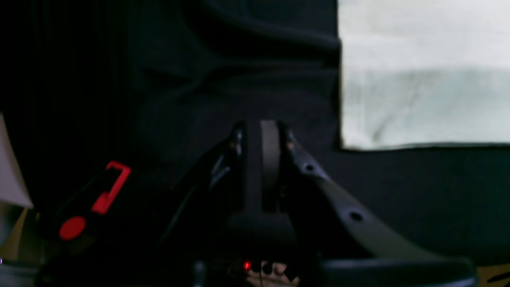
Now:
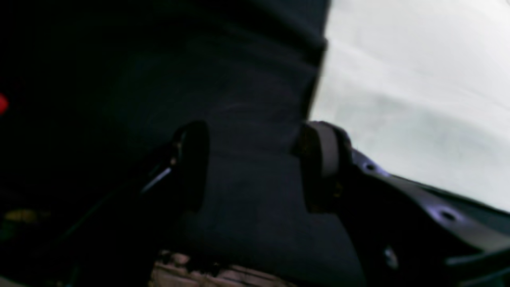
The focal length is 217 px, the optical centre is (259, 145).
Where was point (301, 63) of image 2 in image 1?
[321, 70]
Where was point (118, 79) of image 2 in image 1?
[192, 132]
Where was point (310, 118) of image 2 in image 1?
[343, 116]
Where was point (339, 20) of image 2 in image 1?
[348, 17]
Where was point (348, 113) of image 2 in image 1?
[378, 99]
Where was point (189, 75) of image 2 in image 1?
[237, 112]
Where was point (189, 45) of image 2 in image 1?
[231, 90]
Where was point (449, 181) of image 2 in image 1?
out of view
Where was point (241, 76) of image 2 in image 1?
[275, 99]
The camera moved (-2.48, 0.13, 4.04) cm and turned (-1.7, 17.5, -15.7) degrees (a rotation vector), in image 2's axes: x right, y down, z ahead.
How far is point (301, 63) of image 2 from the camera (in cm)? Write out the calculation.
Match in image 1: (321, 70)
Lens distortion: small
Without the rotation = (321, 70) rotated by (1.7, -17.5, 15.7) degrees = (272, 77)
Parallax in x = 272 - 301 = -29 px
Pixels from centre = 272 - 259 = 13 px
Depth = (focal length * move right - pixels from centre * move ahead) / parallax = (217 * (-2.48) - 13 * 4.04) / (-29) = (-538.16 - 52.52) / (-29) = -590.68 / (-29) = 20.4 cm
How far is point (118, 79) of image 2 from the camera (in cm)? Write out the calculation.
Match in image 1: (192, 132)
Lens distortion: small
Without the rotation = (192, 132) rotated by (1.7, -17.5, 15.7) degrees = (118, 92)
Parallax in y = 92 - 79 = 13 px
Pixels from centre = 92 - 145 = -53 px
Depth = (focal length * move down - pixels from centre * move ahead) / parallax = (217 * 0.13 - (-53) * 4.04) / 13 = (28.21 - (-214.12)) / 13 = 242.33 / 13 = 18.6 cm
